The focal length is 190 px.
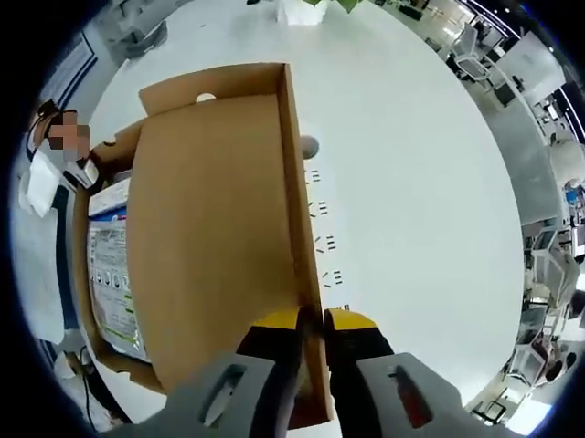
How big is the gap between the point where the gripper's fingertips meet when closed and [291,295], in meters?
0.030

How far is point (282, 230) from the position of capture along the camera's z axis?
15.7 centimetres

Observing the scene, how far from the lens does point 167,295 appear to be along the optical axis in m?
0.133

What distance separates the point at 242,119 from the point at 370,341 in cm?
20.7

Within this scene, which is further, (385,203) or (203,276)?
(385,203)

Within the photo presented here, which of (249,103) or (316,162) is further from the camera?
(316,162)

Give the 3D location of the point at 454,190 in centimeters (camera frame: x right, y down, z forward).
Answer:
(25.8, -5.6, 25.6)

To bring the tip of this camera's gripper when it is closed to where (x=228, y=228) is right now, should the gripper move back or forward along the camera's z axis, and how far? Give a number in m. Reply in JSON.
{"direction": "forward", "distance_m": 0.024}

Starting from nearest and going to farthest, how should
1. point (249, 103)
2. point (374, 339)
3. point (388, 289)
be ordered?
1. point (374, 339)
2. point (249, 103)
3. point (388, 289)

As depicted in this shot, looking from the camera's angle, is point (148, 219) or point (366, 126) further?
point (366, 126)

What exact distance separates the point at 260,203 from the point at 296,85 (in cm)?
23.3

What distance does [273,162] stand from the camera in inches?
6.50

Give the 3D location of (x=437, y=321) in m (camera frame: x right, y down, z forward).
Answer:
(0.206, 0.154, 0.219)

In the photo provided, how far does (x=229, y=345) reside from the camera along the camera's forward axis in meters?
0.135

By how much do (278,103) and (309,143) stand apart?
0.076m

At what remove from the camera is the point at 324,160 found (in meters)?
0.237

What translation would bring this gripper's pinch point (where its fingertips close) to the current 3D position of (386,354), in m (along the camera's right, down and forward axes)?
(0.023, 0.000, -0.066)

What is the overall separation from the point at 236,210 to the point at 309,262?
0.079 m

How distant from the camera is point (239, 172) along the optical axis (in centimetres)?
15.9

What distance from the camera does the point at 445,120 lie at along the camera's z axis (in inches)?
11.21

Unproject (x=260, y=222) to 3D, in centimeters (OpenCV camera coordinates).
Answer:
(-3.7, -0.1, 15.6)

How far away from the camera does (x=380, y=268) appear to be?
22.2cm

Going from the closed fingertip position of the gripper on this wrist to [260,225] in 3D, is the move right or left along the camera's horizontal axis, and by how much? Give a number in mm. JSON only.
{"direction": "left", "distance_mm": 47}

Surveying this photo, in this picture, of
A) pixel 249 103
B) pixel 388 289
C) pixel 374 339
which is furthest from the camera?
pixel 388 289

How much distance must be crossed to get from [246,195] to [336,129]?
0.171 m

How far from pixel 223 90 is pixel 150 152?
0.341ft

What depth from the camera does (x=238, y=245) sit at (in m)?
0.150
